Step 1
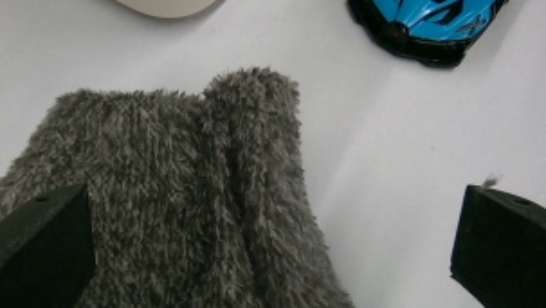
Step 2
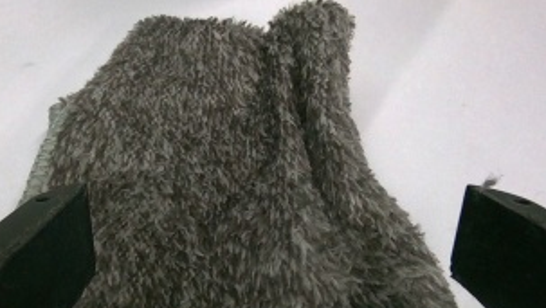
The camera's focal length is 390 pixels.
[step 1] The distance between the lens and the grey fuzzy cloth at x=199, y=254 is 12.3 centimetres.
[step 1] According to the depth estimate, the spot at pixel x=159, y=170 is 13.5 centimetres from the camera.
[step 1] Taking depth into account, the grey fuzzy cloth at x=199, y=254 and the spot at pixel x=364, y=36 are 15.0 centimetres apart.
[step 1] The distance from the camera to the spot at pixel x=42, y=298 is 6.6 centimetres.
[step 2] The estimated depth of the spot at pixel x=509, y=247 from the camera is 8.2 centimetres.
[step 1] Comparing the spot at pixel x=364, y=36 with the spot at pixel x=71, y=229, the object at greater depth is the spot at pixel x=364, y=36.
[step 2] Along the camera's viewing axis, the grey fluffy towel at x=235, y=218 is 13.0 centimetres out.
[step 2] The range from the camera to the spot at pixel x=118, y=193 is 12.7 centimetres.
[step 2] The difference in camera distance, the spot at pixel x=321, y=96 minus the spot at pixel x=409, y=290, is 2.5 centimetres.
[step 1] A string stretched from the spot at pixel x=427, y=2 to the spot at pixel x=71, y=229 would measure 19.4 centimetres.
